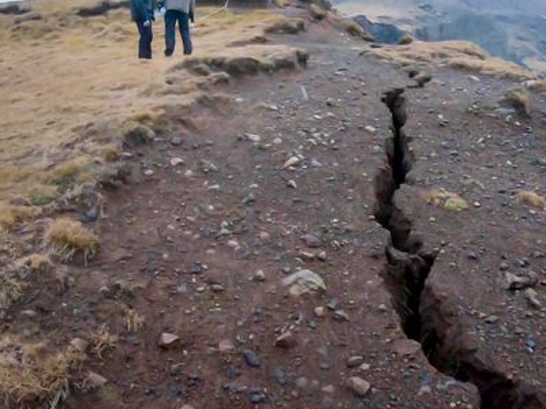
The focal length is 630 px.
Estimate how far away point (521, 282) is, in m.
8.02
